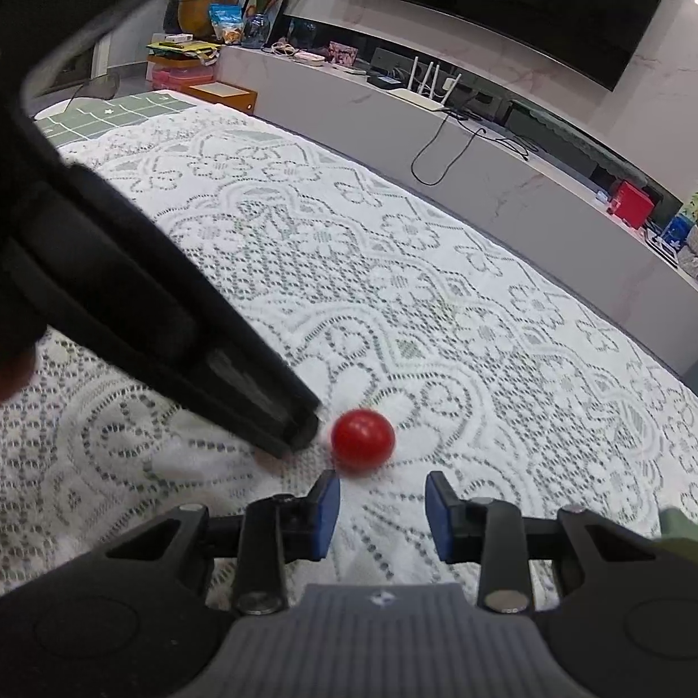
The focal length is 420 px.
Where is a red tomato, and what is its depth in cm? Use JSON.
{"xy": [363, 439], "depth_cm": 19.0}
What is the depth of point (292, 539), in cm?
9.5
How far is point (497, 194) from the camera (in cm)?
130.9
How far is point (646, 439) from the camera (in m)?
0.303
